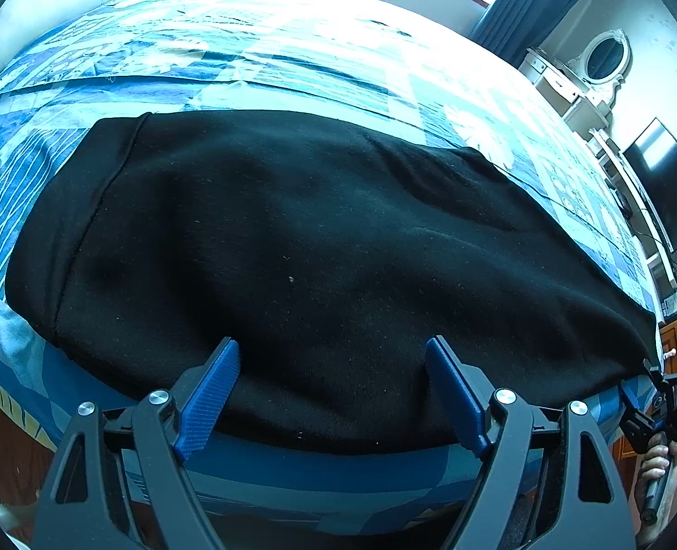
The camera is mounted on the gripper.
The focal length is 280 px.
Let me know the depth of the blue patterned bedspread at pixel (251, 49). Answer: 25.0 cm
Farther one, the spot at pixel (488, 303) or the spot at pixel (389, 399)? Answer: the spot at pixel (488, 303)
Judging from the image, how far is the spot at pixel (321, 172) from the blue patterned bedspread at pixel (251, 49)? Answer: 26.7 cm
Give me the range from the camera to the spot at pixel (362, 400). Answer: 10.3 cm
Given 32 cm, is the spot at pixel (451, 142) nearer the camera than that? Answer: yes
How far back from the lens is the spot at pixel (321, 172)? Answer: 13.9 cm
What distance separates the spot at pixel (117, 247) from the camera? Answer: 9.5 cm
